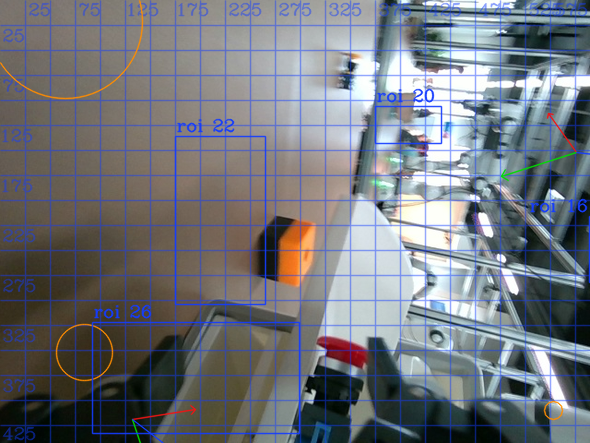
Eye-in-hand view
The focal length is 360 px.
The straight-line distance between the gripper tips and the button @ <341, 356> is 48 mm.
